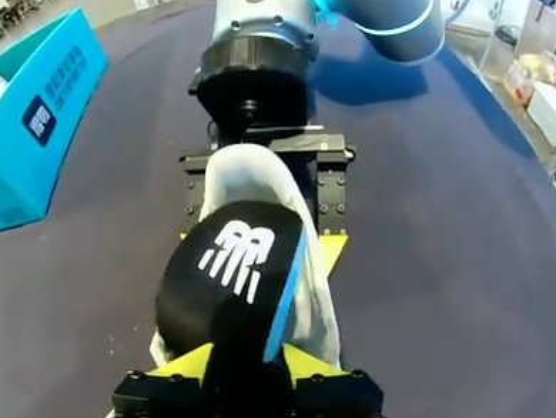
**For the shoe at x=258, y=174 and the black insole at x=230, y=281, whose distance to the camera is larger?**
the shoe

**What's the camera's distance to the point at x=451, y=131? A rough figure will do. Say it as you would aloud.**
thirty-two centimetres

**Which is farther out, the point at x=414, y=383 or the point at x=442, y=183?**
the point at x=442, y=183

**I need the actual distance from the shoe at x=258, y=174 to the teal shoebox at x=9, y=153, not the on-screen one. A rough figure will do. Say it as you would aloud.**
twenty-nine centimetres

